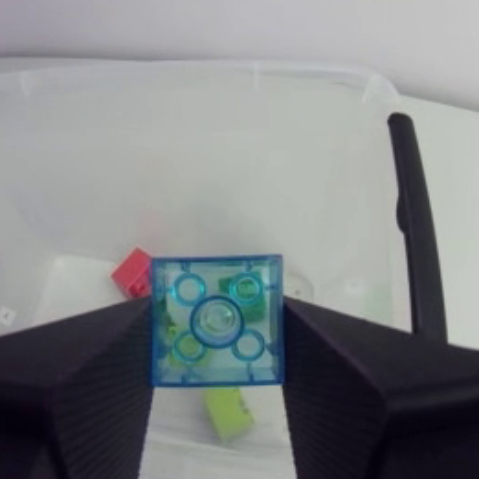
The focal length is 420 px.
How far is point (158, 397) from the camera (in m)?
0.270
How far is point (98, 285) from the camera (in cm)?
33.4
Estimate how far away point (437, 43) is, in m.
0.395
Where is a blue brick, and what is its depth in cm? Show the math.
Pixel: (217, 322)
Edge pixels: (217, 257), (217, 386)
Apparent size = 386 - 257 = 129 px
Actual size: about 3.1 cm
Distance = focal length * actual size / apparent size = 420 * 3.1 / 129 = 10.1 cm
